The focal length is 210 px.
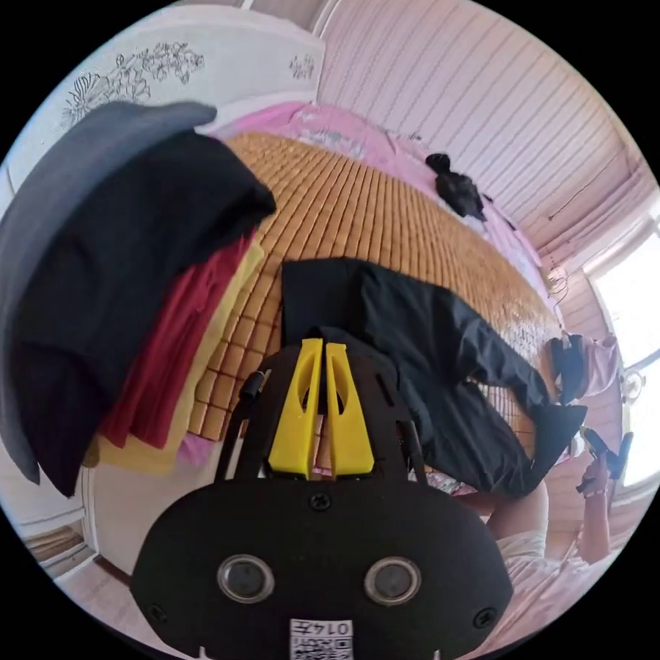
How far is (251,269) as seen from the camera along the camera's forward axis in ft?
0.726

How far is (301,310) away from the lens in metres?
0.277

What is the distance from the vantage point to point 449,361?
0.306 meters

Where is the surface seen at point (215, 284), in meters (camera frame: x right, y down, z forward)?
(-0.102, -0.042, 0.166)

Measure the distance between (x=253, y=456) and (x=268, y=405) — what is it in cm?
2.2

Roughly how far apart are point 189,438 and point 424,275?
48.8 cm

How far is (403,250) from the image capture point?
1.355 ft

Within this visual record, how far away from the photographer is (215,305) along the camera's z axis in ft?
0.589

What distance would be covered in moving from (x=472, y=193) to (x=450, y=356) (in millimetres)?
943

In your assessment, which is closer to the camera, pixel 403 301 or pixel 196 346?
pixel 196 346

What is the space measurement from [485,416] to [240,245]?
1.515 feet

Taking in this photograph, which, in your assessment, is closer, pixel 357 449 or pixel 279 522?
pixel 279 522

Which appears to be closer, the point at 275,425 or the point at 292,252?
the point at 275,425

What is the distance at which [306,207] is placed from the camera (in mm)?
373

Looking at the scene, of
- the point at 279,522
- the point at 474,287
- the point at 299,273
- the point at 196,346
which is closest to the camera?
the point at 279,522

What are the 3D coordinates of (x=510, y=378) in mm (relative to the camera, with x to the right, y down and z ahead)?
(431, 111, 372)

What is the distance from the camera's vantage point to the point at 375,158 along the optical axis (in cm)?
62.9

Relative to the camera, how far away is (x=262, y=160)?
1.333 ft

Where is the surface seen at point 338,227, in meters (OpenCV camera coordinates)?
(0.017, -0.201, 0.379)

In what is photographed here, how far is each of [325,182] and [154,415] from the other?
54.9cm

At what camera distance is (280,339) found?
0.849 ft

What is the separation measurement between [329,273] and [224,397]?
22.8 cm

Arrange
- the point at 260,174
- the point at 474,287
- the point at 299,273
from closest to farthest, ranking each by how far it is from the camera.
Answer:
the point at 299,273
the point at 260,174
the point at 474,287
